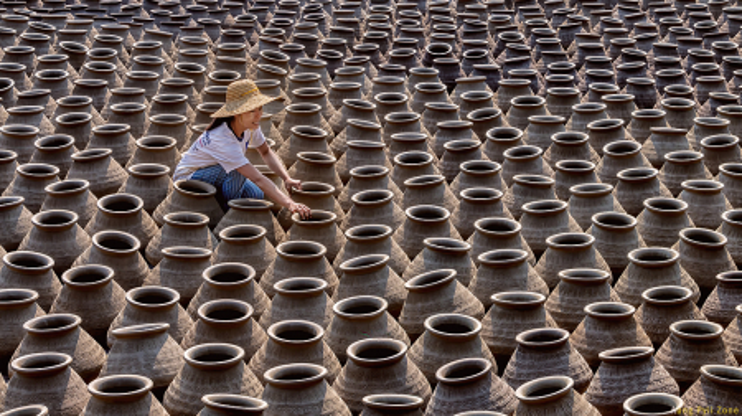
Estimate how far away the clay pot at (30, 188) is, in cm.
550.0
